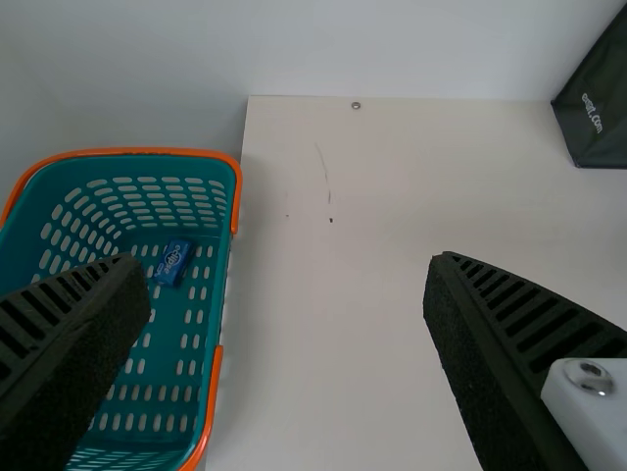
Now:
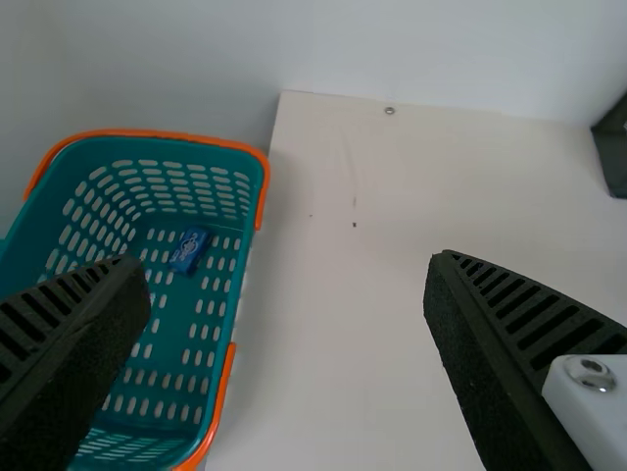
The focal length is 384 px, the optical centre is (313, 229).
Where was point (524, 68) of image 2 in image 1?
[480, 52]
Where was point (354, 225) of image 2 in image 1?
[330, 221]
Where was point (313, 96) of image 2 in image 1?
[280, 99]
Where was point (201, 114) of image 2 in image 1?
[172, 127]
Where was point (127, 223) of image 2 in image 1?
[109, 241]
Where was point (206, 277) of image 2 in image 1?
[192, 287]
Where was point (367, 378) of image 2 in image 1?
[356, 367]
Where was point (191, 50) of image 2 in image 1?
[155, 65]
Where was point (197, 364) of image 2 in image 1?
[191, 374]
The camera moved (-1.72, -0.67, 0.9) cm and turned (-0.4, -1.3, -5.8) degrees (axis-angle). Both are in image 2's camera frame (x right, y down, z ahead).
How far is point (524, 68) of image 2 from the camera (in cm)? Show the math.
Same point in image 1: (480, 52)
Lens distortion: small
Without the rotation = (480, 52) rotated by (0.4, 1.3, 5.8) degrees = (508, 65)
Shift in x = 508 − 524 = -16 px
Pixels from centre = 508 − 313 = 195 px
Depth = (focal length × move right − pixels from centre × move ahead) / shift = (384 × (-1.72) − 195 × 0.9) / (-16) = (-660.48 − 175.5) / (-16) = -835.98 / (-16) = 52.2 cm
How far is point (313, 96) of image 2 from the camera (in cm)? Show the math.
Same point in image 1: (280, 99)
Lens distortion: small
Without the rotation = (280, 99) rotated by (0.4, 1.3, 5.8) degrees = (302, 94)
Shift in x = 302 − 313 = -11 px
Pixels from centre = 302 − 313 = -11 px
Depth = (focal length × move right − pixels from centre × move ahead) / shift = (384 × (-1.72) − (-11) × 0.9) / (-11) = (-660.48 − (-9.9)) / (-11) = -650.58 / (-11) = 59.1 cm
